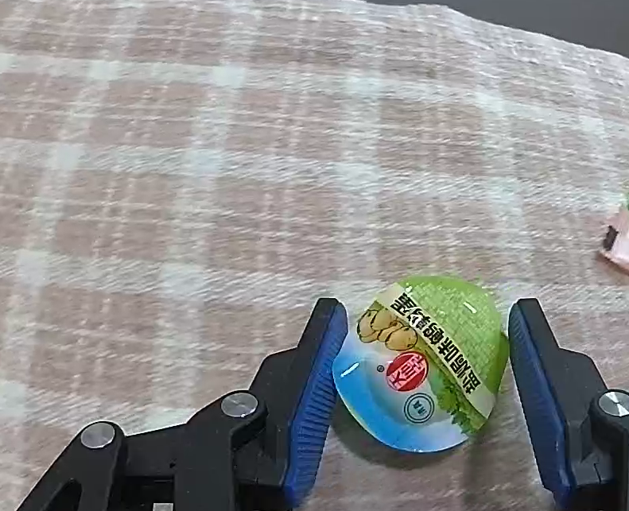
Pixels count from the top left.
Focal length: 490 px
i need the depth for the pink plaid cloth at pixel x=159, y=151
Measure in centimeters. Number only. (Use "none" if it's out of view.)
14.3
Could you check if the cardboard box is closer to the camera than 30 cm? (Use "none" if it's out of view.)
none
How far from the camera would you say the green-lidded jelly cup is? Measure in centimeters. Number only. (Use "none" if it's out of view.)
10.4
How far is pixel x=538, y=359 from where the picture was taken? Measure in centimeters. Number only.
8.8
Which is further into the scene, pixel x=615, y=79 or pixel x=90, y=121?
pixel x=615, y=79
